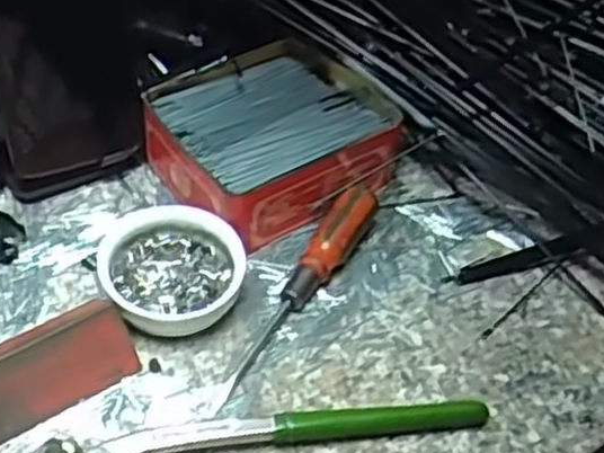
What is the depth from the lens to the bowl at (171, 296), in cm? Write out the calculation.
Edge pixels: (95, 271), (246, 271)
Real span across the line of sight ≈ 7.7 cm
Span in pixels = 246 - 95 = 151 px
Focal length ≈ 860 px
Distance from the camera = focal length × real span / span in pixels = 860 × 7.7 / 151 = 43.9 cm
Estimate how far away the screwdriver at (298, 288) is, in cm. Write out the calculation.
Edge pixels: (371, 190), (213, 412)
Real span across the line of sight ≈ 13.7 cm
Span in pixels = √((371 - 213)² + (412 - 190)²) = 272 px
Distance from the camera = focal length × real span / span in pixels = 860 × 13.7 / 272 = 43.3 cm
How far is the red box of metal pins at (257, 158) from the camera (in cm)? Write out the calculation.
Edge pixels: (165, 187), (373, 86)
Real span across the line of sight ≈ 13.2 cm
Span in pixels = √((373 - 165)² + (187 - 86)²) = 231 px
Distance from the camera = focal length × real span / span in pixels = 860 × 13.2 / 231 = 49.1 cm
